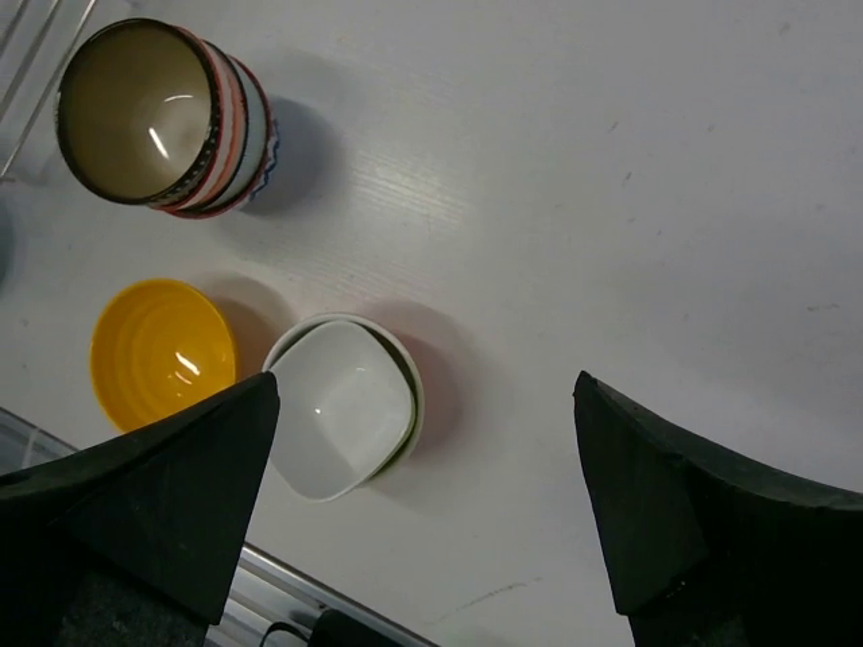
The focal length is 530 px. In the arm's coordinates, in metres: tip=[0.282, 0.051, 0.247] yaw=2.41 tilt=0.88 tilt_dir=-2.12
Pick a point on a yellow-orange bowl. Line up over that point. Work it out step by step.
Yellow-orange bowl: at (163, 349)
Spot straight below the gripper: (511, 343)
Error right in the image ≈ -0.272 m
Error up in the image ≈ -0.007 m
Image right, in the arm's axes = (cos(yaw), sin(yaw)) = (cos(2.41), sin(2.41)) = (-0.744, 0.668)
Image up, in the arm's axes = (-sin(yaw), cos(yaw)) = (-0.668, -0.744)
Move = error right × image right + error up × image up = -0.272 × (-0.744, 0.668) + (-0.007) × (-0.668, -0.744) = (0.207, -0.176) m
New position = tip + move = (0.282, 0.051) + (0.207, -0.176) = (0.489, -0.125) m
Distance to move = √(0.207² + (-0.176)²) = 0.272 m
Lined up already (within 0.02 m)? 0.272 ≥ 0.02, so no
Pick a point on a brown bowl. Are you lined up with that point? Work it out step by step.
Brown bowl: at (139, 115)
Spot straight below the gripper: (511, 343)
Error right in the image ≈ -0.244 m
Error up in the image ≈ 0.155 m
Image right, in the arm's axes = (cos(yaw), sin(yaw)) = (cos(2.41), sin(2.41)) = (-0.744, 0.668)
Image up, in the arm's axes = (-sin(yaw), cos(yaw)) = (-0.668, -0.744)
Move = error right × image right + error up × image up = -0.244 × (-0.744, 0.668) + 0.155 × (-0.668, -0.744) = (0.078, -0.278) m
New position = tip + move = (0.282, 0.051) + (0.078, -0.278) = (0.360, -0.227) m
Distance to move = √(0.078² + (-0.278)²) = 0.289 m
Lined up (within 0.02 m)? 0.289 ≥ 0.02, so no
